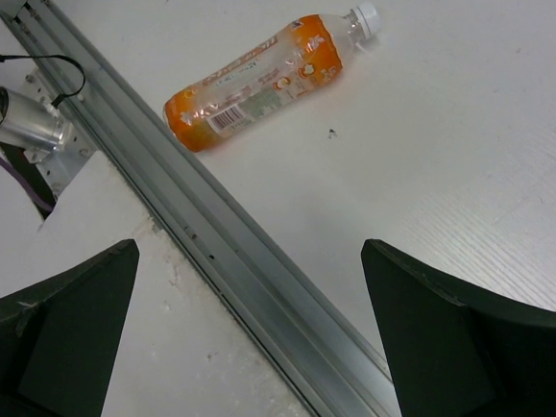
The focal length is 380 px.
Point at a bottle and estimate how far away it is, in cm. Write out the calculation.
Position in the image: (299, 61)
Edges: (176, 134), (375, 12)
Span in the image = √((375 - 176)² + (134 - 12)²) = 233 px
True span ≈ 22.6 cm
Depth = focal length × true span / span in the image = 380 × 22.6 / 233 = 36.9 cm
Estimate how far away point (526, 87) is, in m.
0.309
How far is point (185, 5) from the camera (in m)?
0.476
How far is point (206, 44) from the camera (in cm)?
45.0
